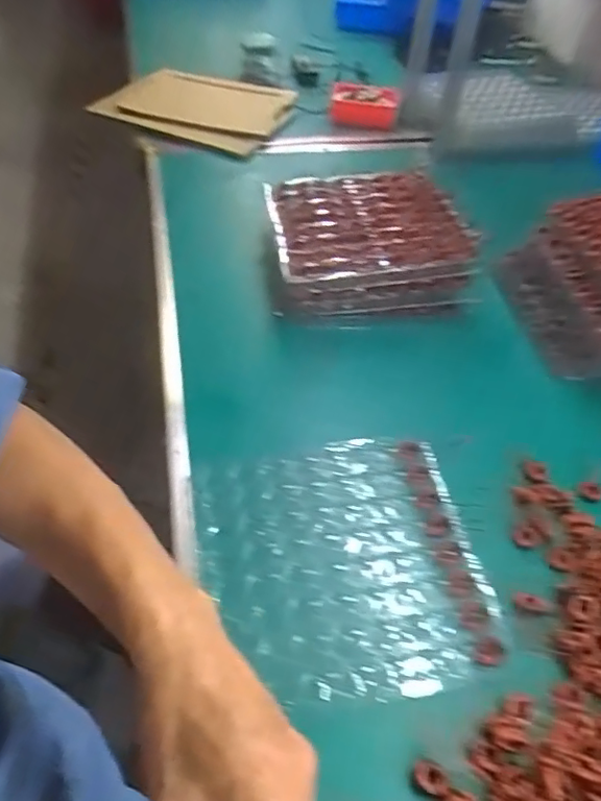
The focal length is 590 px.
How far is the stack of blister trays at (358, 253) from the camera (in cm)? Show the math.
Opposite edges: (267, 251), (479, 251)
True span ≈ 33.8 cm
Span in pixels = 479 - 267 = 212 px
Distance = focal length * true span / span in pixels = 590 * 33.8 / 212 = 94.1 cm
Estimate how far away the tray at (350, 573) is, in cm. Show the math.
Opposite edges: (200, 575), (486, 575)
True span ≈ 30.1 cm
Span in pixels = 486 - 200 = 286 px
Distance = focal length * true span / span in pixels = 590 * 30.1 / 286 = 62.1 cm
